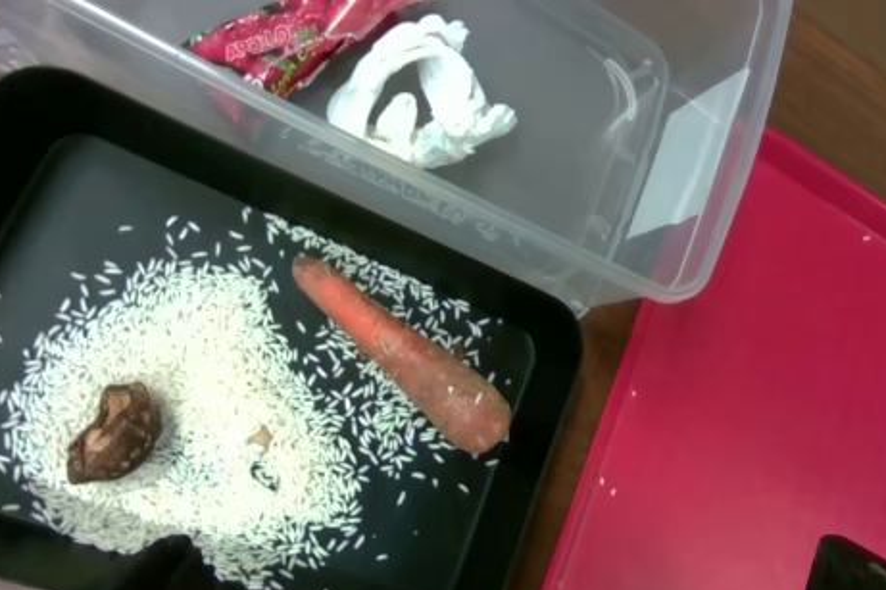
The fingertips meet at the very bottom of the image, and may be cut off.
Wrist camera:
to point at the black tray located at (72, 164) how must the gripper move in left right and up down
Measure in millimetres. A rough figure will do.

left: 198; up: 24

